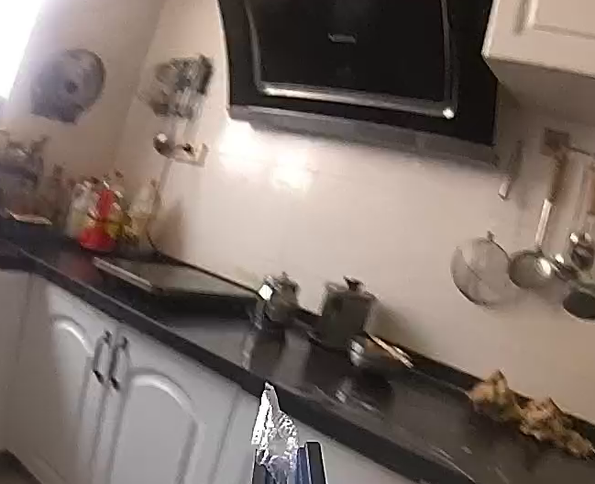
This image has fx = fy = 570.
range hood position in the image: column 352, row 25
